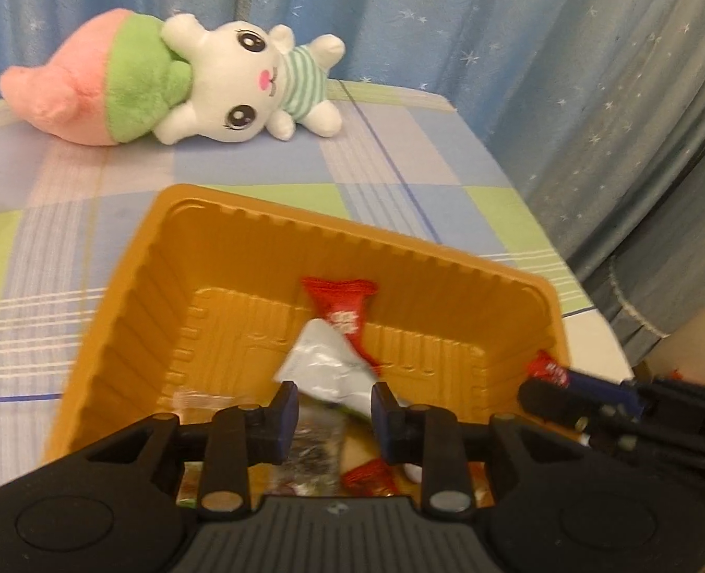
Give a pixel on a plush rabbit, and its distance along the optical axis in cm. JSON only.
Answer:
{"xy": [222, 86], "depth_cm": 30.0}

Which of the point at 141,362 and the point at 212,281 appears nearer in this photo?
the point at 141,362

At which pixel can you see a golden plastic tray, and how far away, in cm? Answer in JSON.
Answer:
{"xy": [222, 258], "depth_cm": 24.1}

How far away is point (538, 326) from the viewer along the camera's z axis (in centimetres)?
24.3

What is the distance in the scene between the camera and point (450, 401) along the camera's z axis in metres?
0.255

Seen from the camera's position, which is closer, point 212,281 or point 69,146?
point 212,281

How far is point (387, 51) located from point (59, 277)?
542 mm

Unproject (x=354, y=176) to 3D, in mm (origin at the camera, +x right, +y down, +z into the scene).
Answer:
(2, -108, 372)

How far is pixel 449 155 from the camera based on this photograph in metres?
0.445

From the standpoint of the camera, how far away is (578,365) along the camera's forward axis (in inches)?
12.10

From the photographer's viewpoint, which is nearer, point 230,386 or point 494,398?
point 230,386

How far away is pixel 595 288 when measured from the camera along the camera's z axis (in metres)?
1.169

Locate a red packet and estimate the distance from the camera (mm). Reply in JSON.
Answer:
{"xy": [342, 305], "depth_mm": 237}

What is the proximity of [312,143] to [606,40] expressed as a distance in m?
0.623

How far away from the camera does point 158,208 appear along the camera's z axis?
204 mm

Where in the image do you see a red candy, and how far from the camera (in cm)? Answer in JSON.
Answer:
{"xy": [551, 373], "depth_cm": 17.0}

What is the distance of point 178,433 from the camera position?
0.279 ft

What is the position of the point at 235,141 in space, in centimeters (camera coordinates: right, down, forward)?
(-11.3, -14.2, 34.7)

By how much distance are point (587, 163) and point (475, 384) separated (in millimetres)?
1024

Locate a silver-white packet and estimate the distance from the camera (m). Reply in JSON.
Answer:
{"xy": [326, 362], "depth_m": 0.216}

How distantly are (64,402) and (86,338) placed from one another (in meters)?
0.033

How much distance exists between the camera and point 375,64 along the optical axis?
21.34 inches
